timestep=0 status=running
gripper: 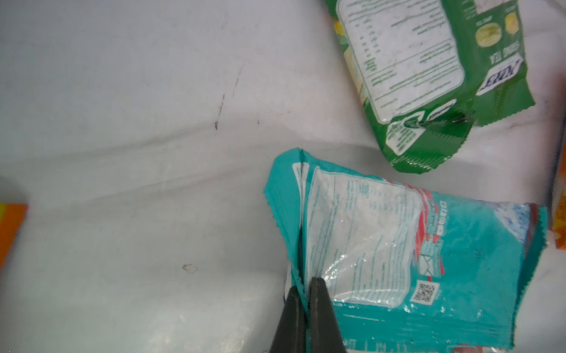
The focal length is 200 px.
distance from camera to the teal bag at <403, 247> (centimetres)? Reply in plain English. Roughly 10cm from the viewpoint.
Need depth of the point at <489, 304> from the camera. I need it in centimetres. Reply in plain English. Maybe 10cm.
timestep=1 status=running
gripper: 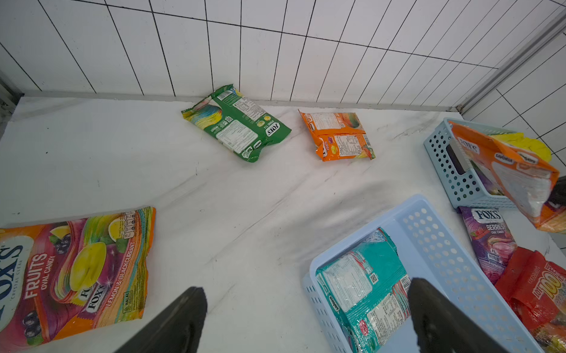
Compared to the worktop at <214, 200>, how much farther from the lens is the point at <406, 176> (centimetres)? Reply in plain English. 13cm behind.
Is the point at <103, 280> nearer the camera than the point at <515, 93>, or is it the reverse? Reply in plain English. The nearer one is the point at <103, 280>.
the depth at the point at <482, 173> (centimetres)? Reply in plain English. Estimated at 44cm.
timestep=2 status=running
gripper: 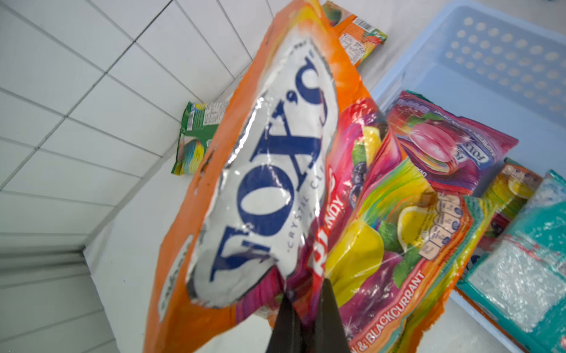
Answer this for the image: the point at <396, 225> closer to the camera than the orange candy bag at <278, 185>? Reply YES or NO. NO
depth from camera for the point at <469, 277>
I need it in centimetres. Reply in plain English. The depth is 19cm.
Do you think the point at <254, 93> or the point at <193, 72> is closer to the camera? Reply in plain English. Should be the point at <254, 93>.
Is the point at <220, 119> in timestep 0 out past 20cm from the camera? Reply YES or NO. NO
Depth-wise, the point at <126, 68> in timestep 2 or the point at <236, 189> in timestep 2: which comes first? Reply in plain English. the point at <236, 189> in timestep 2
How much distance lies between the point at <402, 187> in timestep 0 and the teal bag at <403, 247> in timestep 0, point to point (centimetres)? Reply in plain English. It's about 3cm.
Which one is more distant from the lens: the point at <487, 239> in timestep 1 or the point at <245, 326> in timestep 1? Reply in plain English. The farther one is the point at <487, 239> in timestep 1.
